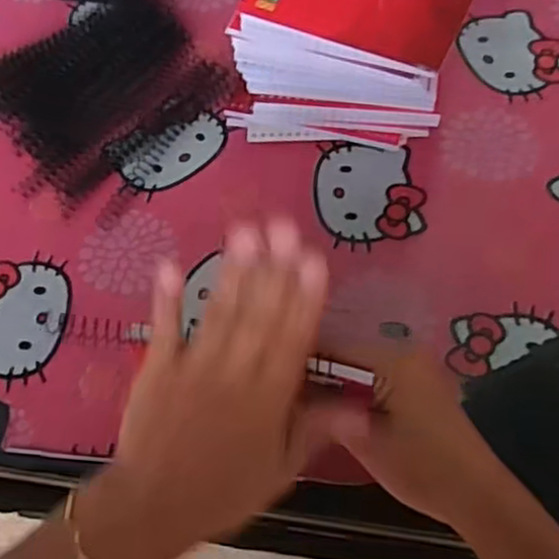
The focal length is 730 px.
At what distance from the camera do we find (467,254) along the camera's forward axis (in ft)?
1.603

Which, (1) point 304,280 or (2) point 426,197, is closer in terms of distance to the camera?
(1) point 304,280

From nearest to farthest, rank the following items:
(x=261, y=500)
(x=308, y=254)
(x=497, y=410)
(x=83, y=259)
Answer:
(x=308, y=254)
(x=261, y=500)
(x=497, y=410)
(x=83, y=259)

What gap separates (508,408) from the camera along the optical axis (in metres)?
0.447

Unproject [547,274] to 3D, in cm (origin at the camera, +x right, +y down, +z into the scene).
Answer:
(17.4, -0.4, 47.8)

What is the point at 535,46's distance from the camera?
553mm

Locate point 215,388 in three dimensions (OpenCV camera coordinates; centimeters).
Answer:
(-3.1, 5.2, 36.5)

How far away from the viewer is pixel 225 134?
1.771ft

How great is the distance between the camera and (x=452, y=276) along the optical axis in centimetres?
48.3

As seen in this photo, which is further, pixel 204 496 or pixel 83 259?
pixel 83 259

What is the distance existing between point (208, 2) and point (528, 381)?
0.384 metres

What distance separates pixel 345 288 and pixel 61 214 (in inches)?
8.16

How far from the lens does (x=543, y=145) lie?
518 millimetres

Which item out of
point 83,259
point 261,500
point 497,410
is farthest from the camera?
point 83,259

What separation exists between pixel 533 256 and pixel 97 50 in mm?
357

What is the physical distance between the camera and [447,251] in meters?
0.491

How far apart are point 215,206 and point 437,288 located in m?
0.163

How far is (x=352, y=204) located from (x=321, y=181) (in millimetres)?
29

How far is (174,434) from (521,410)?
0.209 m

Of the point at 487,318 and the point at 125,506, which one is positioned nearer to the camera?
the point at 125,506

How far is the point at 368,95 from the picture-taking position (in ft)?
1.624

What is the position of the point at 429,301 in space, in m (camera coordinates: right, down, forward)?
(0.097, 0.013, 0.476)

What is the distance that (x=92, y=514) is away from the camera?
370mm
